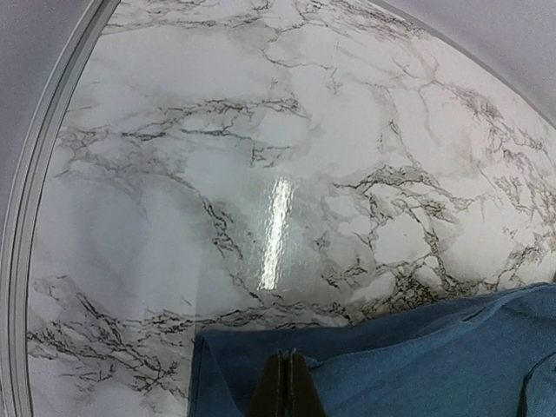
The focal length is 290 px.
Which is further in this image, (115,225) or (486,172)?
(486,172)

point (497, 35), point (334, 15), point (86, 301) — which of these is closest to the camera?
point (86, 301)

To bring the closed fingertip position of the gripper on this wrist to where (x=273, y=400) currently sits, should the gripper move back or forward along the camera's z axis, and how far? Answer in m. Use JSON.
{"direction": "back", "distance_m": 0.029}

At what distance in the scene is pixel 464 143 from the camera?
0.255 meters

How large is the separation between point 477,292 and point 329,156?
7.93 inches

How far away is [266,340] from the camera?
177 millimetres

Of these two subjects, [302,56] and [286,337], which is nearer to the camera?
[286,337]

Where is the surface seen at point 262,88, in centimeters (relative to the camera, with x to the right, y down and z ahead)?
(-1.5, -9.1, 19.9)

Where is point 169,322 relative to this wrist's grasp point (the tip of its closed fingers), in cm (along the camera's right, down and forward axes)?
(-7.2, 1.5, 7.3)

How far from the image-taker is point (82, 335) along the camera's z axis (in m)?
0.147

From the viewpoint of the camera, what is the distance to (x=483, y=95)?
0.920ft

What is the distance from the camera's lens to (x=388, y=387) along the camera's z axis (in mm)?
199

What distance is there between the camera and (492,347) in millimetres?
244

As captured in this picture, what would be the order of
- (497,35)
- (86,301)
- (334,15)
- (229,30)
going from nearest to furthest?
(86,301) < (229,30) < (334,15) < (497,35)

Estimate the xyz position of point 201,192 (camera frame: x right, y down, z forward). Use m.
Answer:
(-0.052, -0.014, 0.180)

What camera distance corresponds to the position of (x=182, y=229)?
6.87 inches

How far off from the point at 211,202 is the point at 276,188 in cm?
4.4

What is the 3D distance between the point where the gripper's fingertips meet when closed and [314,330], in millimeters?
102

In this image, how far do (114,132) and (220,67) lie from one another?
0.088 m

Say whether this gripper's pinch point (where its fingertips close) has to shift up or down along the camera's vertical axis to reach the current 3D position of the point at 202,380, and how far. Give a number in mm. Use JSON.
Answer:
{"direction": "down", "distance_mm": 54}

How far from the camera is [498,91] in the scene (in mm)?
295

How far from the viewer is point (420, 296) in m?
0.219

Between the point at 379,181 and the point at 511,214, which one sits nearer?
the point at 379,181

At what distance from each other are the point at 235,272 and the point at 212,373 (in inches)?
2.67

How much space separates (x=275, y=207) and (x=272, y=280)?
48 millimetres

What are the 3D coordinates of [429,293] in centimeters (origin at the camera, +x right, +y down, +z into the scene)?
(12.4, 6.7, 22.2)

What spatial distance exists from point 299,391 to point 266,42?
0.751 ft
